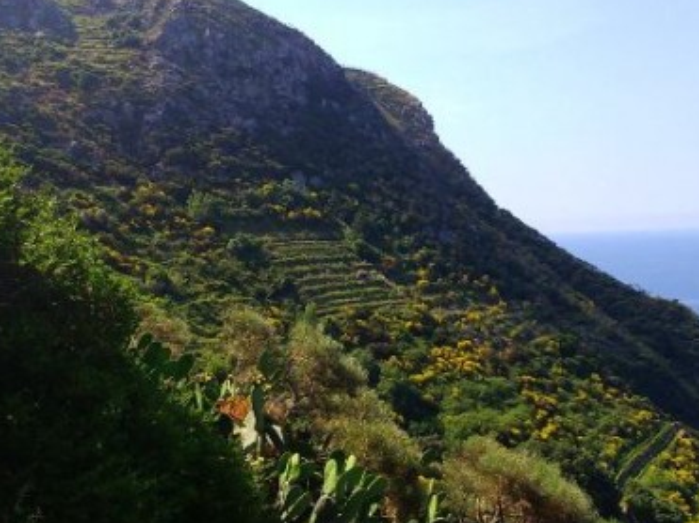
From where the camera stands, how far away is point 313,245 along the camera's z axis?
6382 centimetres

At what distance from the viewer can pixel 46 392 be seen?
10.4m

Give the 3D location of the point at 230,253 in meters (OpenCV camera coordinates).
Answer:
(-7.80, -0.53, 57.26)

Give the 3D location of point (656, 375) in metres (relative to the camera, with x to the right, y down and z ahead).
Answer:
(25.48, 9.44, 69.16)

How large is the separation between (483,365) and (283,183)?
2510 cm

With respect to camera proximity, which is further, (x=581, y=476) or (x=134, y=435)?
(x=581, y=476)

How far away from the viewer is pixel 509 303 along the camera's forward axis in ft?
225

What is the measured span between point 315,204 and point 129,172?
1508 centimetres

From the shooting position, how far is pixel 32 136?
6125 cm

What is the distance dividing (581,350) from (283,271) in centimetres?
2432

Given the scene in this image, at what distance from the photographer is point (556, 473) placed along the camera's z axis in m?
21.7

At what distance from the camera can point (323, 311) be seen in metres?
54.0

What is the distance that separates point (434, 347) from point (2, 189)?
44.2 metres

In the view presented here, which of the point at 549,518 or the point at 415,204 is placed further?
the point at 415,204

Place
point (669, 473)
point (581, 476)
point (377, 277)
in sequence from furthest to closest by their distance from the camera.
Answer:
point (377, 277)
point (669, 473)
point (581, 476)

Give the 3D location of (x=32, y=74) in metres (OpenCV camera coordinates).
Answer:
(-24.73, -14.64, 69.59)

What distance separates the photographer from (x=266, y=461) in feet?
48.9

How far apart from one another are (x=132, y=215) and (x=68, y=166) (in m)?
6.13

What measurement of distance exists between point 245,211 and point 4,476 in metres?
55.6

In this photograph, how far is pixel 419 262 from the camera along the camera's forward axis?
68.8 m

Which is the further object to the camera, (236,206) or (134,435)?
(236,206)

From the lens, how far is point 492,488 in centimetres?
1954

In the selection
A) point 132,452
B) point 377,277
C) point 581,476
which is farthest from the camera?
point 377,277
